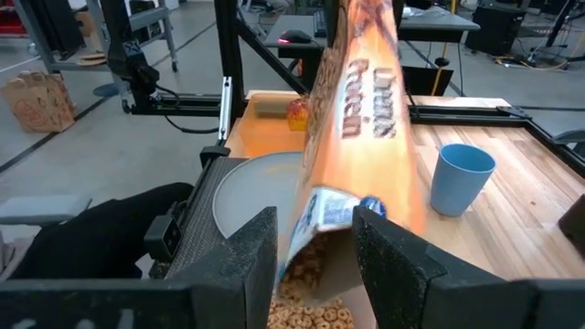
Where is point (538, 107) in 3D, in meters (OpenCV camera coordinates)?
(2.326, -0.552, 2.723)

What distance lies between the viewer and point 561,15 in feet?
11.38

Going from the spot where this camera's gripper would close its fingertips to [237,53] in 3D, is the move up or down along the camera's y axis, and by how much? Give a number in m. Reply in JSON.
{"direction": "up", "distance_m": 0.277}

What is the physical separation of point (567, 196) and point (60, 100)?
2.98 metres

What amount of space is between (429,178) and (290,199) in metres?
0.28

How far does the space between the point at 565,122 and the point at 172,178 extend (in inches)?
126.81

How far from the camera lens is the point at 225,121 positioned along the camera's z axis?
2.245 feet

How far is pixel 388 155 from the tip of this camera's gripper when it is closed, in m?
0.06

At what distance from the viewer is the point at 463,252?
43.0 centimetres

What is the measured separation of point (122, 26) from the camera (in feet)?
2.18

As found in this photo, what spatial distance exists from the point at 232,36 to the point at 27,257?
0.70 meters

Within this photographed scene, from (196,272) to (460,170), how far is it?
1.488ft

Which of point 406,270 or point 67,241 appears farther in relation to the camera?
point 67,241

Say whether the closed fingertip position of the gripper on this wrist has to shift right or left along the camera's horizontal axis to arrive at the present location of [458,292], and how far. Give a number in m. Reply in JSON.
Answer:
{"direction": "right", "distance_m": 0.019}

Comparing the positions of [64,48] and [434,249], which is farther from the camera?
[64,48]

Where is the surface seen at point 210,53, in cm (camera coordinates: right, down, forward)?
(-107.1, -153.4, 398.9)

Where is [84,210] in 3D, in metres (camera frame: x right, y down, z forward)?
(-0.588, 0.126, 0.838)

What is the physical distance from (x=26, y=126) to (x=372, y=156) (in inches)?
118.31

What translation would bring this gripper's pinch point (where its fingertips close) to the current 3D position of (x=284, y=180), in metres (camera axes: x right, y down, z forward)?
(-0.020, 0.007, 0.440)

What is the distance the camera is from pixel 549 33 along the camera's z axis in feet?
12.23

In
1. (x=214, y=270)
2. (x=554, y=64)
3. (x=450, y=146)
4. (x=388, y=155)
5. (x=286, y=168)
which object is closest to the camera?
(x=214, y=270)

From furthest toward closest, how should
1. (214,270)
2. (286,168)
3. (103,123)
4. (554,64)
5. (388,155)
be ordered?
(554,64), (103,123), (286,168), (388,155), (214,270)

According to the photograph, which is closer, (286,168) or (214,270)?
(214,270)

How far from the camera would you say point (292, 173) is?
56.8cm

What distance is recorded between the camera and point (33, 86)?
83.71 inches

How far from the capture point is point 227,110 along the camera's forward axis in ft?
2.26

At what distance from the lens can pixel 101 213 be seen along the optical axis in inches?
31.15
